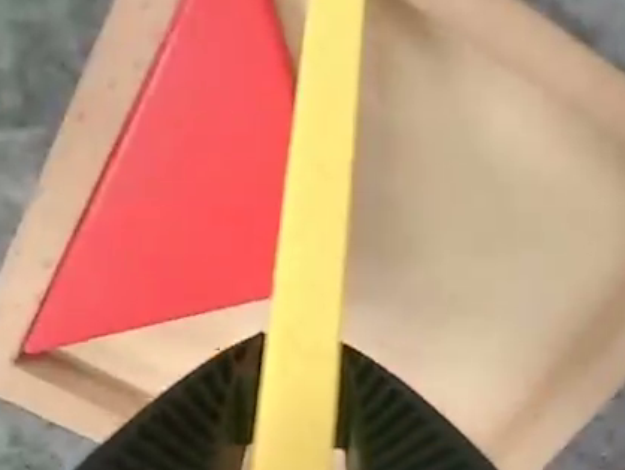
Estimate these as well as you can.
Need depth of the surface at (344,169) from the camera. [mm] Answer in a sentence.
Relative to the camera, the surface at (344,169) sits at a depth of 97 mm.

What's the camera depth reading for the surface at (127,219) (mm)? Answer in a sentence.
In this image, the depth of the surface at (127,219) is roughly 128 mm.

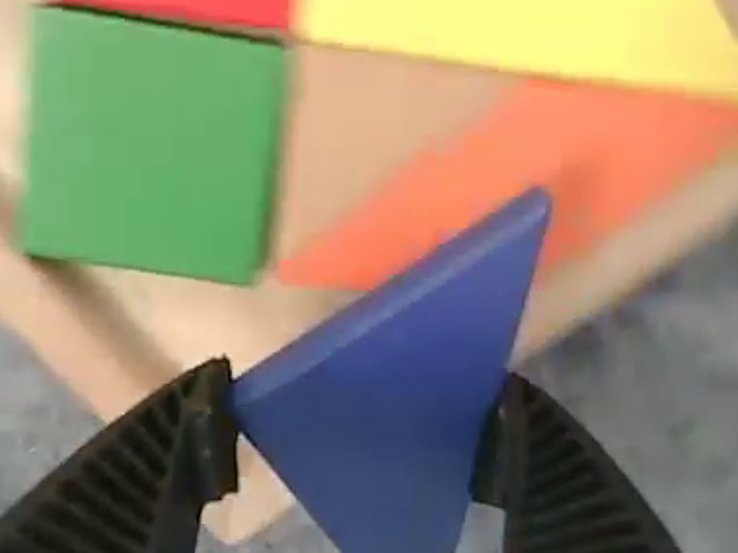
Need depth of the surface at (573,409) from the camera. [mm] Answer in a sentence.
Relative to the camera, the surface at (573,409) sits at a depth of 158 mm.

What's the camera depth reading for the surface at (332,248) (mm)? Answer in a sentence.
In this image, the depth of the surface at (332,248) is roughly 132 mm.

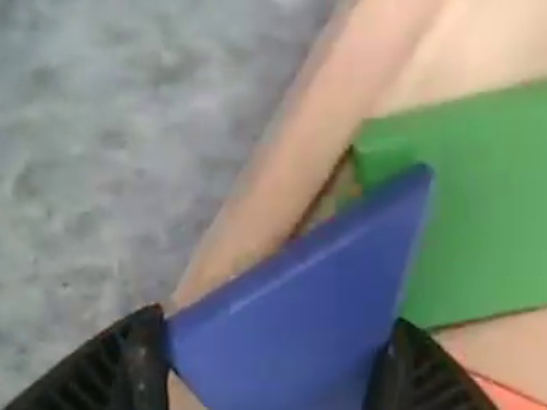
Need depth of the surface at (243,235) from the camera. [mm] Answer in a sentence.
Relative to the camera, the surface at (243,235) sits at a depth of 117 mm.

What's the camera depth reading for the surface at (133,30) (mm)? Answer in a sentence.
In this image, the depth of the surface at (133,30) is roughly 108 mm.

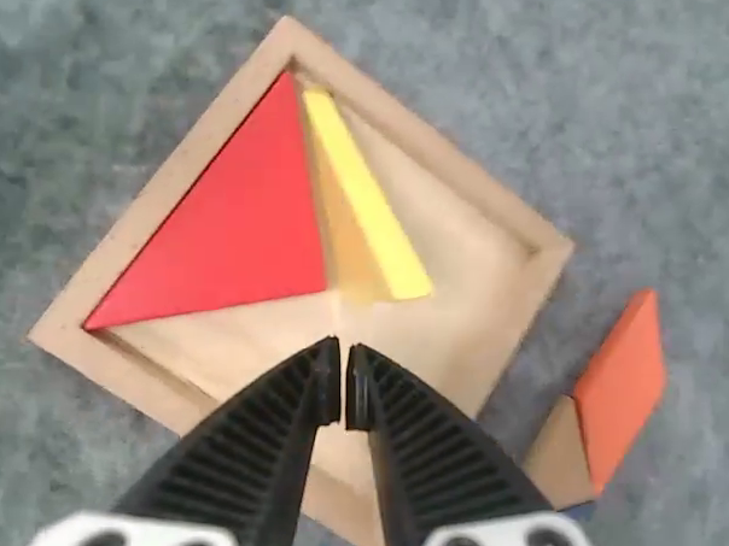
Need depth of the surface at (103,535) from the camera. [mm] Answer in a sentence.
Relative to the camera, the surface at (103,535) sits at a depth of 72 mm.

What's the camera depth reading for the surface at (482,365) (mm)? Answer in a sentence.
In this image, the depth of the surface at (482,365) is roughly 174 mm.

